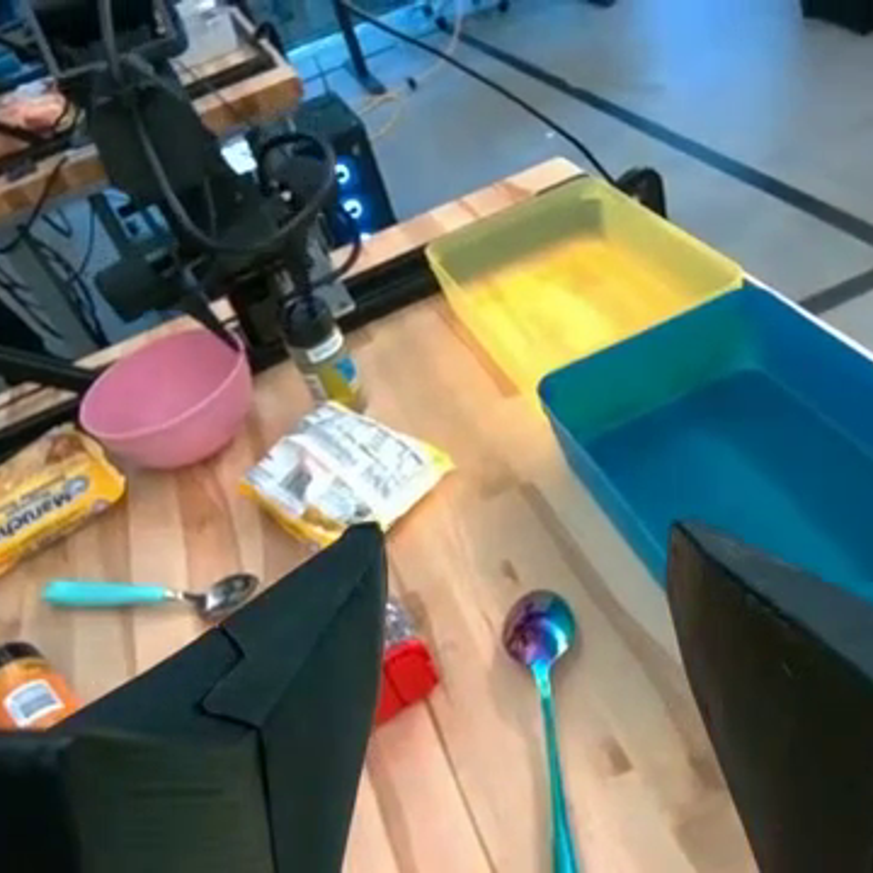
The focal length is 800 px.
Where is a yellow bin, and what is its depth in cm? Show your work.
Pixel: (573, 267)
Opposite edges: (466, 325), (667, 223)
Span in pixels = √((667 − 466)² + (325 − 223)²) = 225 px
Physical span ≈ 20.0 cm
Distance from the camera = focal length × physical span ÷ span in pixels = 800 × 20.0 ÷ 225 = 71.1 cm
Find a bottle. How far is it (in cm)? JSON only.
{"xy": [23, 689], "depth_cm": 49.3}
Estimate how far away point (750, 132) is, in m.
2.732
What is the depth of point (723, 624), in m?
0.096
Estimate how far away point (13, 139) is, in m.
1.645
